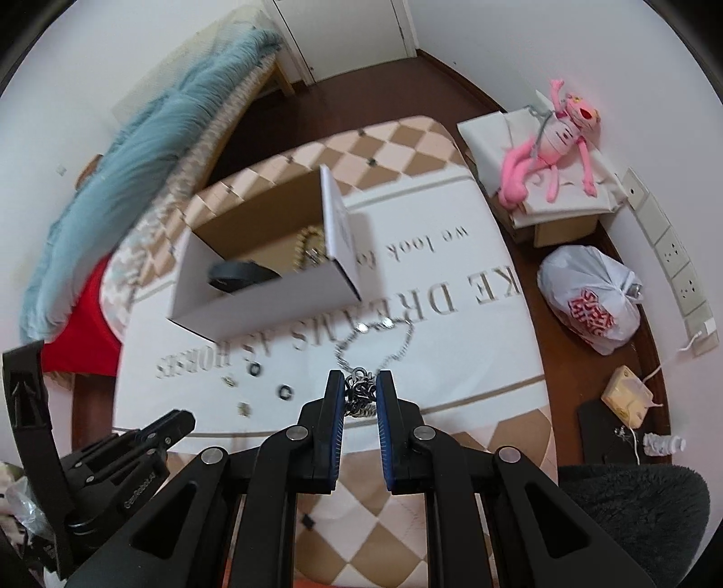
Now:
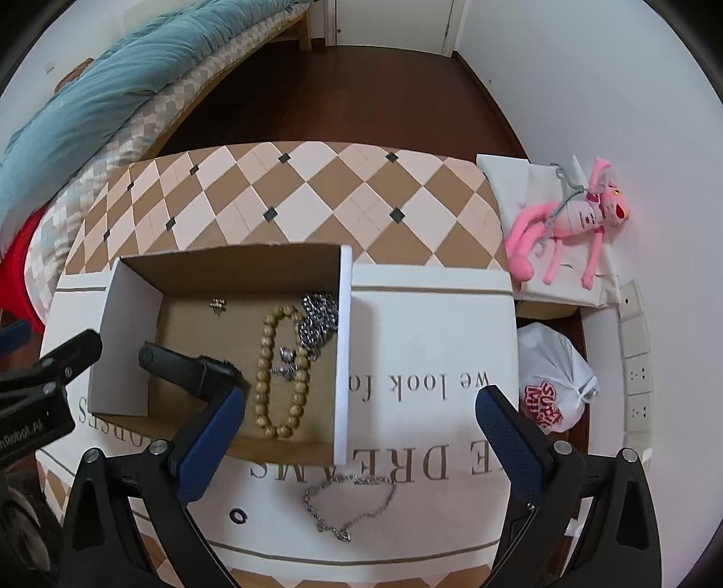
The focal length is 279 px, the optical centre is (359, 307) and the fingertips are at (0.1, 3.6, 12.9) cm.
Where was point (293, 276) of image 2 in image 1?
[302, 207]
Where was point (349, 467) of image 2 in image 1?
[368, 317]
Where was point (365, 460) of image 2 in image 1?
[380, 308]
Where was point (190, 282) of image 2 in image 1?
[239, 237]
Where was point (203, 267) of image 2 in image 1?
[245, 218]
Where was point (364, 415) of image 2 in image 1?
[373, 277]
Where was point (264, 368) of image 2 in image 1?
[298, 265]
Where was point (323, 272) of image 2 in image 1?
[314, 194]
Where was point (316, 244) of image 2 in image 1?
[304, 177]
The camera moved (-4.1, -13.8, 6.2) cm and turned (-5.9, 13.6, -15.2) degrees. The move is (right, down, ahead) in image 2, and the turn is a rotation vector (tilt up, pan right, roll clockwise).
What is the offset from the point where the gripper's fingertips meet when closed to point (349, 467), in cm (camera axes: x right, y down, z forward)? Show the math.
Match in image 1: (368, 317)
Lens distortion: too large to triangulate
Estimated depth ≈ 18.0 cm
Right of the camera ≈ -0.7 cm
Down from the camera ≈ 11.7 cm
Offset = (right, down, depth) - fingertips = (-0.7, 11.7, 18.0) - (0.1, 3.6, 12.9) = (-0.8, 8.1, 5.1) cm
Is that point where the fingertips would close? no
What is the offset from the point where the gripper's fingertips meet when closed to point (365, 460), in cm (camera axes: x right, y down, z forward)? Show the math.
Match in image 1: (380, 308)
Lens distortion: too large to triangulate
Estimated depth ≈ 18.2 cm
Right of the camera ≈ 0.4 cm
Down from the camera ≈ 11.1 cm
Offset = (right, down, depth) - fingertips = (0.4, 11.1, 18.2) - (0.1, 3.6, 12.9) = (0.3, 7.5, 5.3) cm
Is that point where the fingertips would close? no
